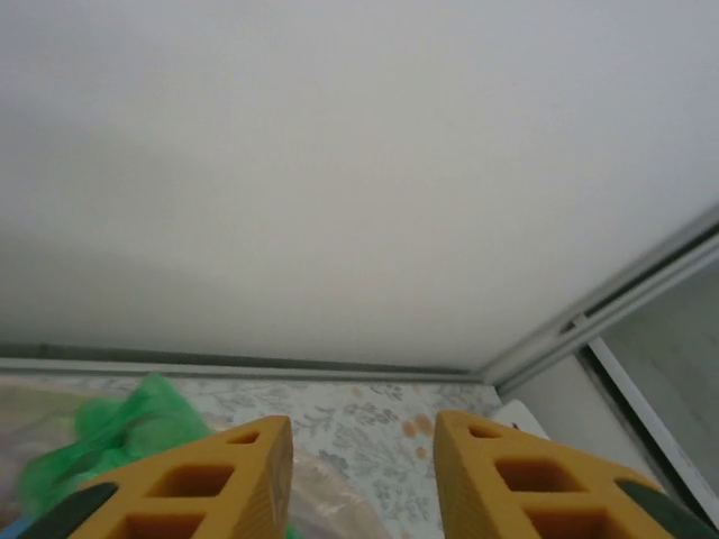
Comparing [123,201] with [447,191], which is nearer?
[123,201]

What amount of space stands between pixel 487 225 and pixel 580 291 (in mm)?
388

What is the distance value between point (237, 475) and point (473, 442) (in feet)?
0.127

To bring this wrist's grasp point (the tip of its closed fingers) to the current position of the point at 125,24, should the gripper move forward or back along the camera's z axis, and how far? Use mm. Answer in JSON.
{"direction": "forward", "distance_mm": 180}

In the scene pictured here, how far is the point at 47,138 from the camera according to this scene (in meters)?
0.312

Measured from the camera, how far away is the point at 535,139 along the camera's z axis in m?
0.471

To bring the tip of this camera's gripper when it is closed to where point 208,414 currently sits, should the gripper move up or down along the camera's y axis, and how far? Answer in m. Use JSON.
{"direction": "down", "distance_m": 0.133}

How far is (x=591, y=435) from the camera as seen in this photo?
2.909 feet

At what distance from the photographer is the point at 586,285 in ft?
2.716

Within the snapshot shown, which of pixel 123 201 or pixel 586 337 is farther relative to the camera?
pixel 586 337

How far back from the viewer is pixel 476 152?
18.02 inches

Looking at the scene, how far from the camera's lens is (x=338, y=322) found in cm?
63.8

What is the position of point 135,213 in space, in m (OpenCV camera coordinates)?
(-0.191, -0.049, 0.384)

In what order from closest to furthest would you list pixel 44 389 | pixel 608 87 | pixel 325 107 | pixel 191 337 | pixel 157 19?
pixel 44 389, pixel 157 19, pixel 325 107, pixel 608 87, pixel 191 337

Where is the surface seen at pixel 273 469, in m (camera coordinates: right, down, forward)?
(-0.014, 0.035, 0.076)

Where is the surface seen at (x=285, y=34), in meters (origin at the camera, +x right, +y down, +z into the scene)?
(-0.048, -0.165, 0.308)

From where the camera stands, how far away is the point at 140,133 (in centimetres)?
33.0

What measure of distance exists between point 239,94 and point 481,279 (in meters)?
0.466

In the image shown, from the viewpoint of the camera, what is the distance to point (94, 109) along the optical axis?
306mm

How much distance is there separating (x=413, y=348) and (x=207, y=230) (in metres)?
0.483

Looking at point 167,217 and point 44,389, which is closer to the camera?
point 44,389

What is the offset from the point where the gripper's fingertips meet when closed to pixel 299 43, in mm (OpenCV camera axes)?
(-41, -197, 222)

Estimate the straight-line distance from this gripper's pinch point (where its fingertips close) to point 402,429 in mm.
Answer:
632

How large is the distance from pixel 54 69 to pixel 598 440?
1.017 metres

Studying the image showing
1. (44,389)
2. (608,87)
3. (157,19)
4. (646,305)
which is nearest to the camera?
(44,389)

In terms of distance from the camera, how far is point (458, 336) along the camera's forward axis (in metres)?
0.816

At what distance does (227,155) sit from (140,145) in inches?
2.58
